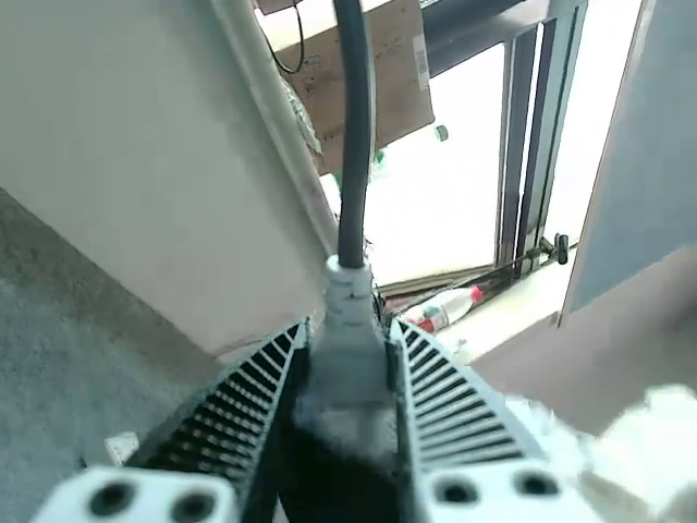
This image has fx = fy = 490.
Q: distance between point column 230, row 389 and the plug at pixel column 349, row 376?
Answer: It comes to 3.4 centimetres.
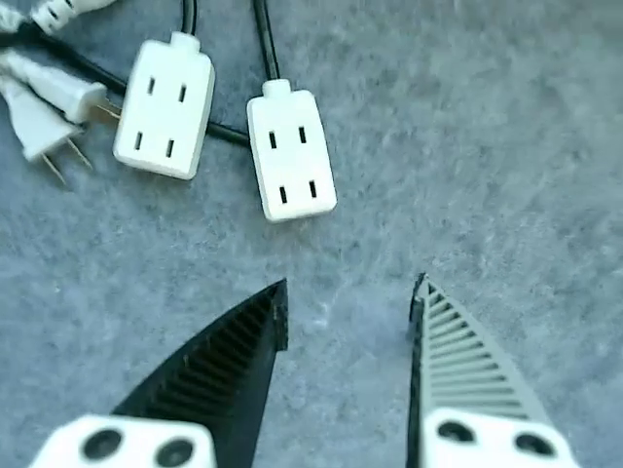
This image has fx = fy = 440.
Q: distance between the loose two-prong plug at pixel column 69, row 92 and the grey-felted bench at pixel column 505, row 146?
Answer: It comes to 18.4 centimetres.
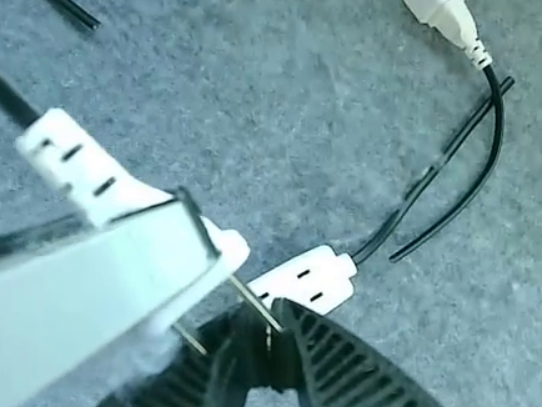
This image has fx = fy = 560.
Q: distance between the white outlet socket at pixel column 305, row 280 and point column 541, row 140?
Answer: It comes to 14.5 centimetres.
